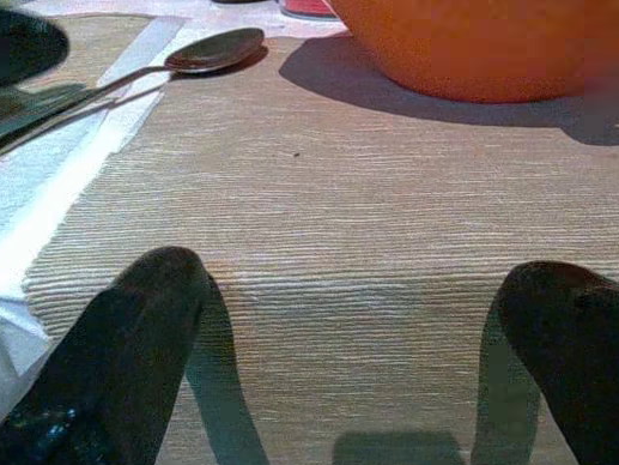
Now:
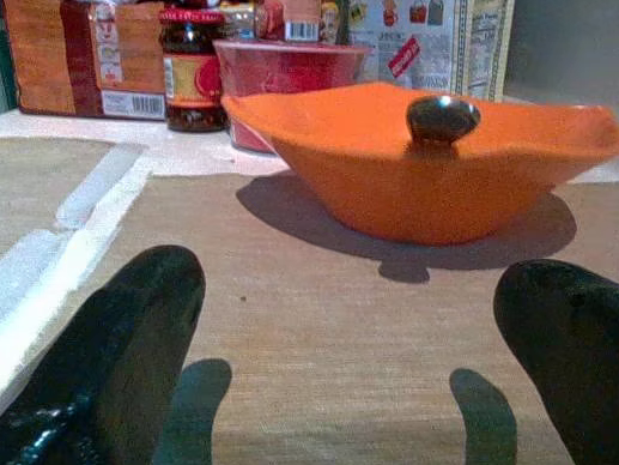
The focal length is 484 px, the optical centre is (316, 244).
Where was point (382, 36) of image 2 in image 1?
out of view
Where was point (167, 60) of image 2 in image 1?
out of view
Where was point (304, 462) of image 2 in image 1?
[369, 321]
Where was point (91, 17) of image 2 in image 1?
out of view
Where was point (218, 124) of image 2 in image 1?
out of view
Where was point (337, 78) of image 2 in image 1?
out of view
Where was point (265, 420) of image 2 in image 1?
[323, 275]
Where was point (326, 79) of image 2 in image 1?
out of view
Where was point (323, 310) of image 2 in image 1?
[388, 165]
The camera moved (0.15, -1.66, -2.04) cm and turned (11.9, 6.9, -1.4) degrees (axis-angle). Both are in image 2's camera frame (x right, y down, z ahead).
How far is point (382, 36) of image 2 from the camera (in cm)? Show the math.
In image 1: out of view, so can't triangulate
Estimated depth ≈ 47.1 cm
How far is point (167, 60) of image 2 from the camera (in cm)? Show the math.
In image 1: out of view, so can't triangulate
Estimated depth ≈ 46.2 cm
